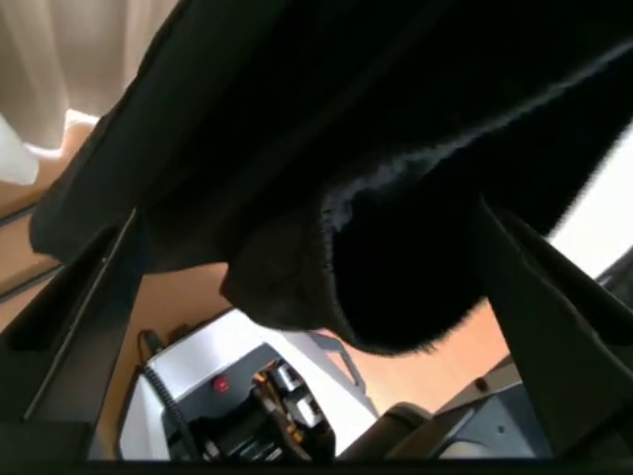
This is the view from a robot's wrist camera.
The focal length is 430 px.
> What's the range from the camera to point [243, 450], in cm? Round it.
That's 91 cm.
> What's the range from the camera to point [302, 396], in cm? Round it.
That's 100 cm.
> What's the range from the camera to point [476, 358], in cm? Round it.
That's 150 cm.
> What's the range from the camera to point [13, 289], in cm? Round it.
That's 95 cm.
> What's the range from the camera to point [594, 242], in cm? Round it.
That's 137 cm.
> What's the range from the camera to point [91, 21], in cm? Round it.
That's 72 cm.
